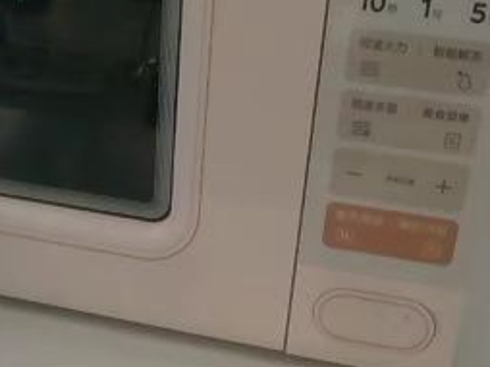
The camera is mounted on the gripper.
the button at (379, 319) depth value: 36.2cm
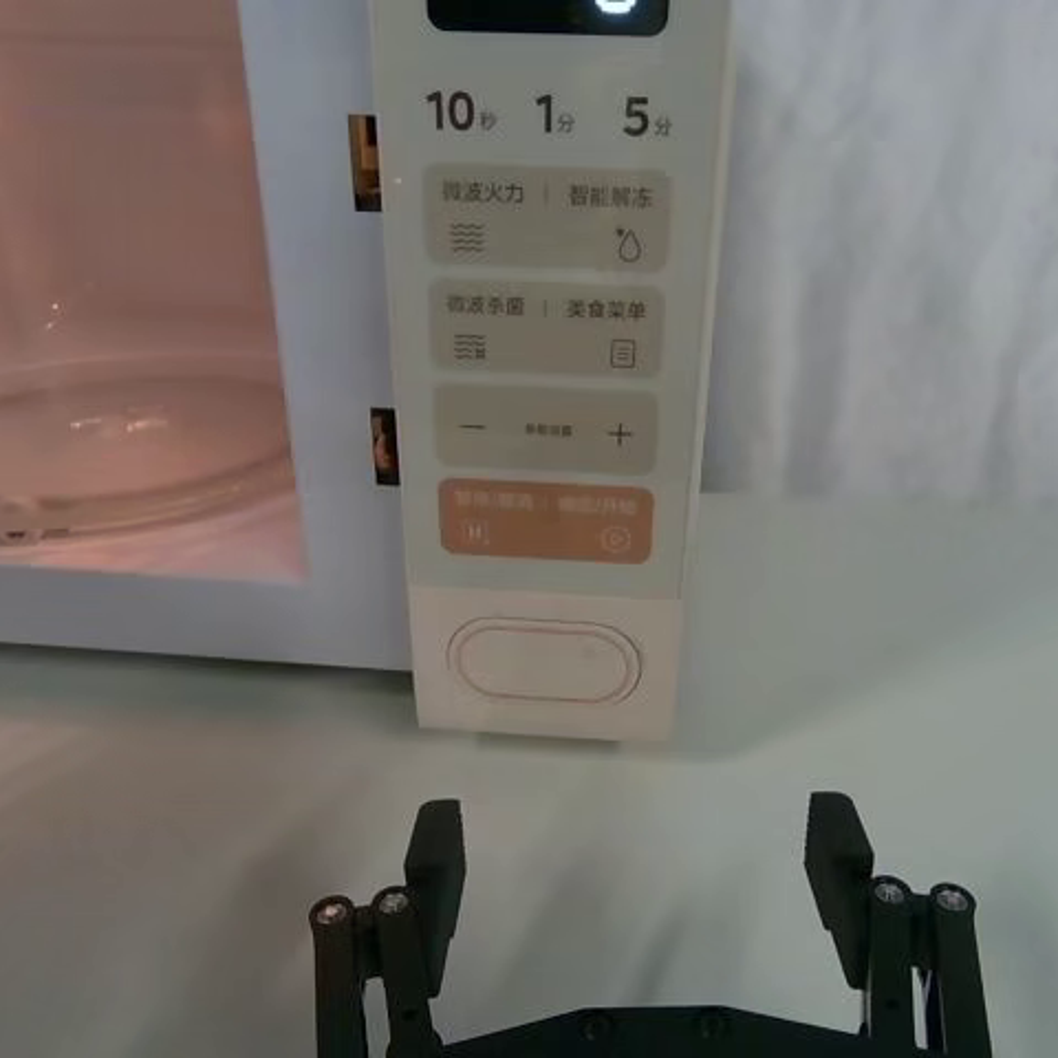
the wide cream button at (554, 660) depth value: 25.9cm
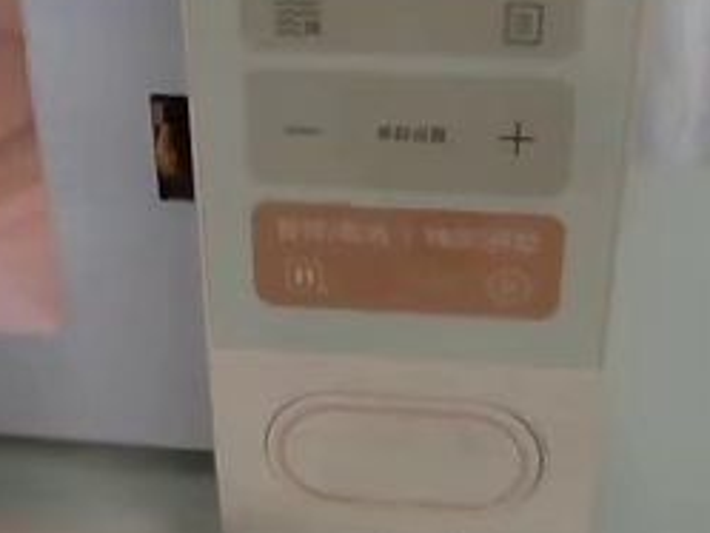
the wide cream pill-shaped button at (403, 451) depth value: 23.4cm
